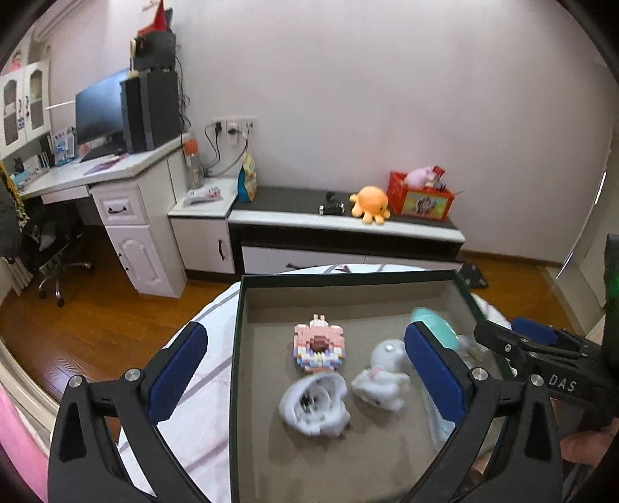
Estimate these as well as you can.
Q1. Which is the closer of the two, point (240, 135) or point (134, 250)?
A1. Point (134, 250) is closer to the camera.

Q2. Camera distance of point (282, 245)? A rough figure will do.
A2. Maybe 1084 millimetres.

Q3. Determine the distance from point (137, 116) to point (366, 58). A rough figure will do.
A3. Roughly 1078 millimetres.

